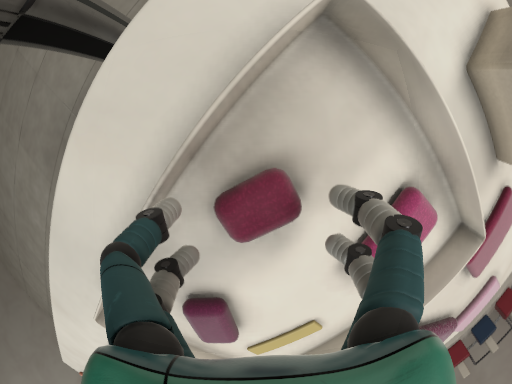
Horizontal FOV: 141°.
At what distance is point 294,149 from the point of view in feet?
0.571

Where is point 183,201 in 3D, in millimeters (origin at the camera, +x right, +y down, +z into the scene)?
(-69, 9, 190)

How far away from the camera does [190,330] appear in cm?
26.8

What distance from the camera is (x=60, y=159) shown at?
93.8 cm

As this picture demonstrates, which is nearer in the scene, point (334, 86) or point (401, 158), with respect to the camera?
point (334, 86)

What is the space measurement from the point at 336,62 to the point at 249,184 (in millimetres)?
130

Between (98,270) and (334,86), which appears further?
(98,270)

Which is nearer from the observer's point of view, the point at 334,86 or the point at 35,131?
the point at 334,86

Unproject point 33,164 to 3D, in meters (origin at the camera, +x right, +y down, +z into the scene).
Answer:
(-1.729, -0.214, 0.937)

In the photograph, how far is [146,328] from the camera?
0.037 metres

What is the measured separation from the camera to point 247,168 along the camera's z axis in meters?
0.180

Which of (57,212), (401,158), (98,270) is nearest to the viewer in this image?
(401,158)

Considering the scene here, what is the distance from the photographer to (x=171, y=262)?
0.391ft

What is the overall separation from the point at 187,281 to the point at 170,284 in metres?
0.139

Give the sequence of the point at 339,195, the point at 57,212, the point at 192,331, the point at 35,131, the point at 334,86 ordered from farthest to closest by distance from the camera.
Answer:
the point at 35,131, the point at 192,331, the point at 57,212, the point at 334,86, the point at 339,195

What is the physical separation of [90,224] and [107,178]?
7.9 cm

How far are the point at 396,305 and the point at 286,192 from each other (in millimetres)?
124

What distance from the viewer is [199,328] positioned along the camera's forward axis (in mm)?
219

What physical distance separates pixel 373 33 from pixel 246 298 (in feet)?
0.988

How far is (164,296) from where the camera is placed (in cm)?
9.4

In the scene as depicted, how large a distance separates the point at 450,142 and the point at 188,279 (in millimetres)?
317

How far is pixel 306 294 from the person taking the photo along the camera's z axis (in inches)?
9.25

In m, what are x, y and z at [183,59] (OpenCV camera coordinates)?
(-0.063, -0.116, 0.149)
